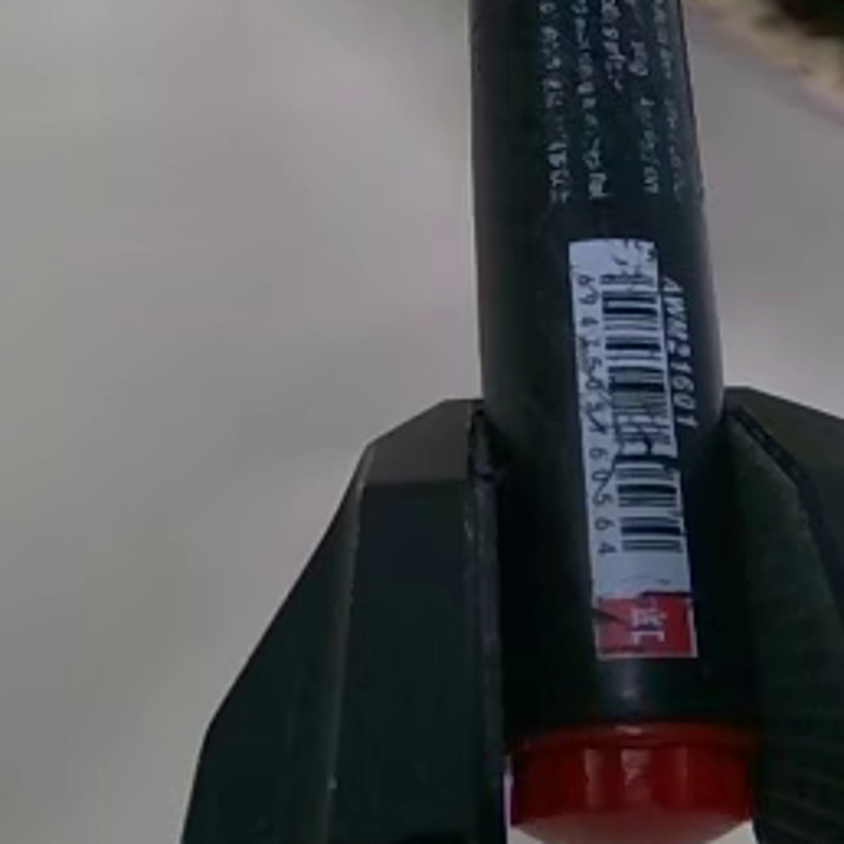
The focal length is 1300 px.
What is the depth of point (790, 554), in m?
0.074
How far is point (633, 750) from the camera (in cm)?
7.5
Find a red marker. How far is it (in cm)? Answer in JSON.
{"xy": [583, 204], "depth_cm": 9.2}
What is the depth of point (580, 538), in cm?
8.1
